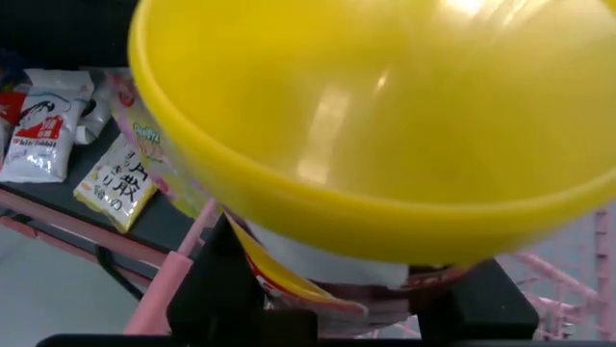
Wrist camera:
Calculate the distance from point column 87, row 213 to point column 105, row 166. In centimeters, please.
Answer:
Approximately 7.7 cm.
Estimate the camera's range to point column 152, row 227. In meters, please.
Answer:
Maybe 0.461 m.
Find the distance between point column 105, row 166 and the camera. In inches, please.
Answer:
Looks like 19.6 in.
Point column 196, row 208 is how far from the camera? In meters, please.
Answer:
Somewhere near 0.405 m.
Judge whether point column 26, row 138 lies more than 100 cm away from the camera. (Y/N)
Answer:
N
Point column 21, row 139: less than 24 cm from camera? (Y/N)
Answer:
N
